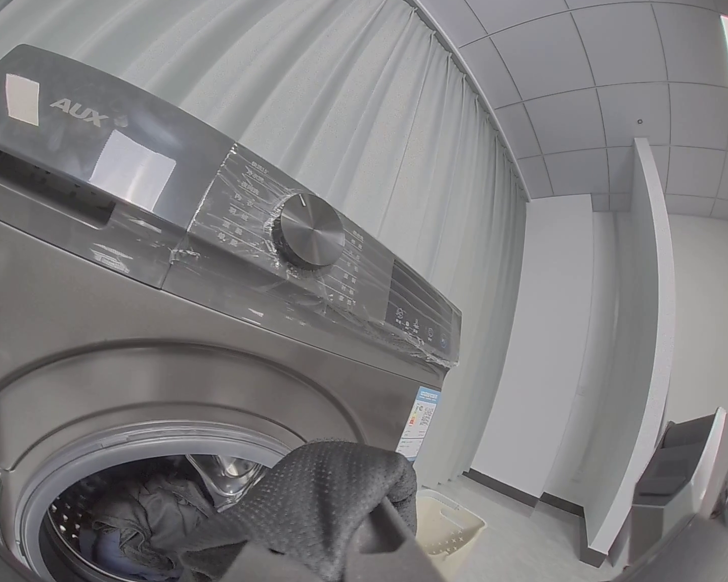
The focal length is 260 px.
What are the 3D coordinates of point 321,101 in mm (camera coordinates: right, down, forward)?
(-129, -669, 814)

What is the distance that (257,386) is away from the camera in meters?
0.192

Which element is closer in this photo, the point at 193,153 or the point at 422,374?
the point at 193,153

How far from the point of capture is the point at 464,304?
4.924 feet

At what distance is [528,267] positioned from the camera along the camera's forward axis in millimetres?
2437

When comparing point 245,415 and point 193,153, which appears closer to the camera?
point 193,153

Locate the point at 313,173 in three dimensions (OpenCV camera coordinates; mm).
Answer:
(-152, -375, 794)

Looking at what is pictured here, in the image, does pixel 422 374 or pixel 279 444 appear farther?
pixel 422 374

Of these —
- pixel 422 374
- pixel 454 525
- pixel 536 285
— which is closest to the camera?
pixel 422 374

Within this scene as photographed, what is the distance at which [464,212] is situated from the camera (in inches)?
58.15

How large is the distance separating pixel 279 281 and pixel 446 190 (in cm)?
135.1

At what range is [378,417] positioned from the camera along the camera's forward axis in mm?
281

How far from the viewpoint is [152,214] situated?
0.406ft

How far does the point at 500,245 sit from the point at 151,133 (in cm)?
220.3

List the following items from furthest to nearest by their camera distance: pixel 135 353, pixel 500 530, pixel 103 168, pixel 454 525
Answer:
1. pixel 500 530
2. pixel 454 525
3. pixel 135 353
4. pixel 103 168

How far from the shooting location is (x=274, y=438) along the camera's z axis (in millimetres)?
203

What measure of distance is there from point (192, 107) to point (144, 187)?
0.661 meters

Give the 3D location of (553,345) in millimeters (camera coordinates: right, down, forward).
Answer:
(1660, 436, 2026)

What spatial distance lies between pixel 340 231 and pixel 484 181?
1.917m

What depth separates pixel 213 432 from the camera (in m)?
0.164

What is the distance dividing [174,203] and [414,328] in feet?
0.855

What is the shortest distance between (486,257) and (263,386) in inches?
71.78

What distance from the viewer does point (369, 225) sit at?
3.135 feet
